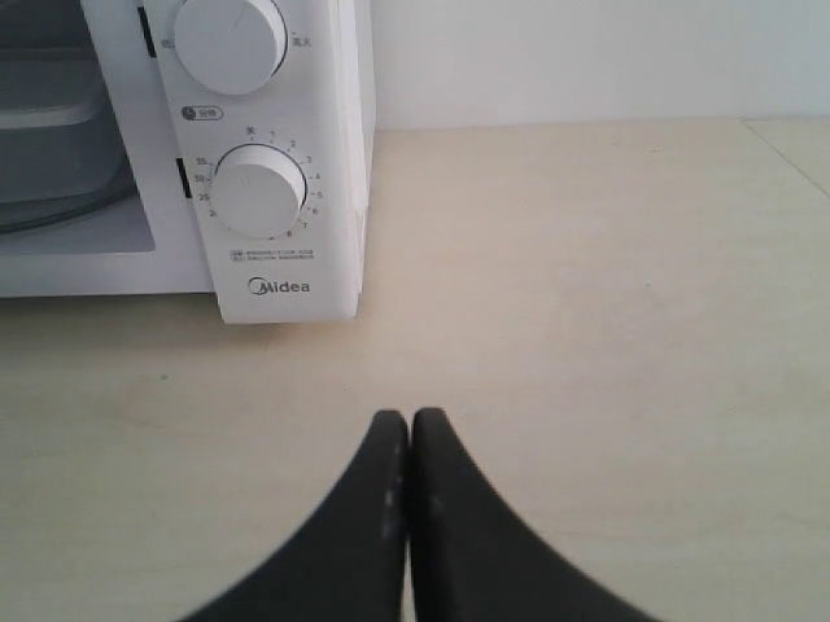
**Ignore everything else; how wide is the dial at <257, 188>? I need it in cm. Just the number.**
4.4

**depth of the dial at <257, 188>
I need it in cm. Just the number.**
31.3

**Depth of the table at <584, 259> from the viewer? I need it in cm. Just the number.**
46.8

